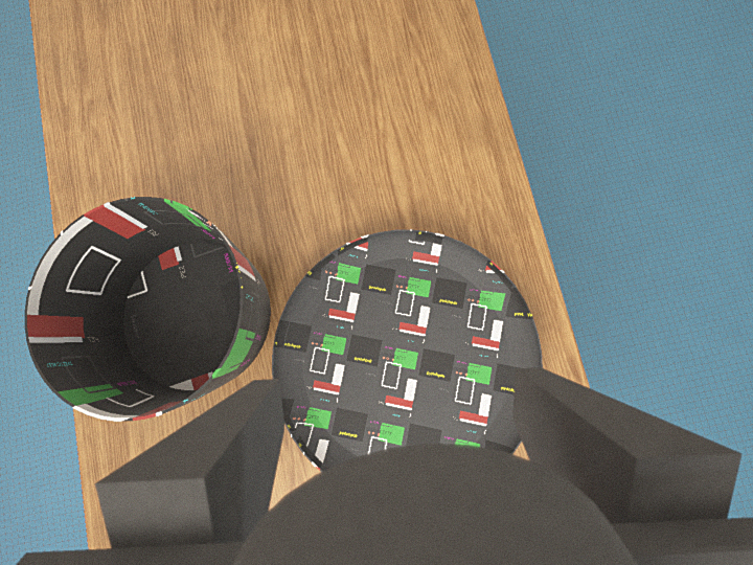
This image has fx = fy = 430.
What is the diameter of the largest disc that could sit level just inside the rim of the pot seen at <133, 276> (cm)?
17
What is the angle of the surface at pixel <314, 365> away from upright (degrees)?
90
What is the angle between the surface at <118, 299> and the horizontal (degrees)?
83
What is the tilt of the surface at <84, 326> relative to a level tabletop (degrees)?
84
